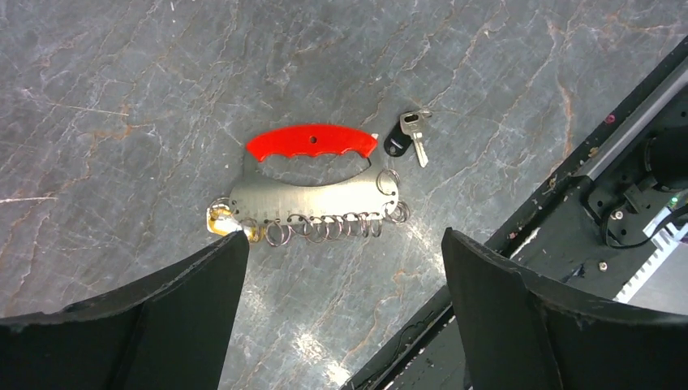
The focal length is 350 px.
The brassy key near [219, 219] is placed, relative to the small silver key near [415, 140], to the left in this shot.
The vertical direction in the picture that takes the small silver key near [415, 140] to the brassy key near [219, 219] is down.
